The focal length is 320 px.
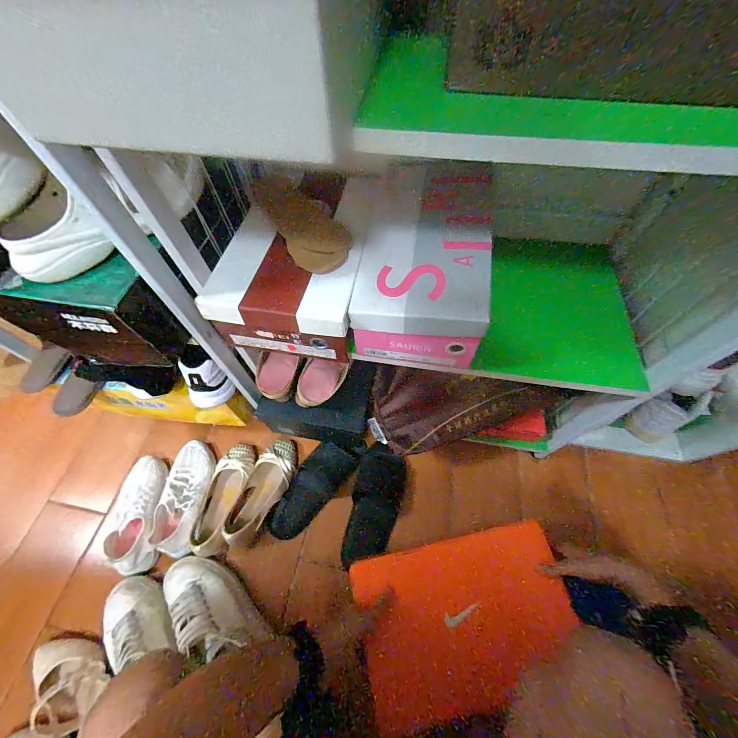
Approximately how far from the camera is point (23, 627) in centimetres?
65.8

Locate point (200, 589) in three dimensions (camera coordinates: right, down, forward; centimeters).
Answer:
(-30.5, 39.9, 57.4)

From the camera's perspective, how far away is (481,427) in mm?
649

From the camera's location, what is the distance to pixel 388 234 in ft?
1.421

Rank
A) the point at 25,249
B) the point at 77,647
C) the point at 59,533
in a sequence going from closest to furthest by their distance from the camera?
the point at 25,249, the point at 77,647, the point at 59,533

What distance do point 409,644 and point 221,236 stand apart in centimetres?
68.6

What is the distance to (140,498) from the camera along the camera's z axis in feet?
2.154

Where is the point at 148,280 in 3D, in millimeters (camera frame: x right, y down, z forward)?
(-258, -104, 371)

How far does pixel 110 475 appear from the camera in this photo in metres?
0.768

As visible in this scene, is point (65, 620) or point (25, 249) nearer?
point (25, 249)

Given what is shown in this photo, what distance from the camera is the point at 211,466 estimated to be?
746mm

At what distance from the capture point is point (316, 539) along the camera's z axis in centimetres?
68.6

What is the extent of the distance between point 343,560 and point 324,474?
17.8 centimetres

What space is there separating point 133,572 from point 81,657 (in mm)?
134

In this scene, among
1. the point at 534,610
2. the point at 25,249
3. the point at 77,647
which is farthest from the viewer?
the point at 77,647

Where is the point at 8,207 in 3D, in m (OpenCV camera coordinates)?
(-0.377, -0.169, 0.332)

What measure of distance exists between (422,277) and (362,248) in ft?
0.323

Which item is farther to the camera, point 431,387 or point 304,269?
point 431,387

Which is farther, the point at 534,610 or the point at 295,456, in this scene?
the point at 295,456

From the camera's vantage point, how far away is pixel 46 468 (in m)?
0.769

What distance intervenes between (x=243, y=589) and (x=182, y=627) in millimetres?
112

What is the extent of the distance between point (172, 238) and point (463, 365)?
1.259 ft

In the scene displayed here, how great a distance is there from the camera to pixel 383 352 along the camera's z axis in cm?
45.3
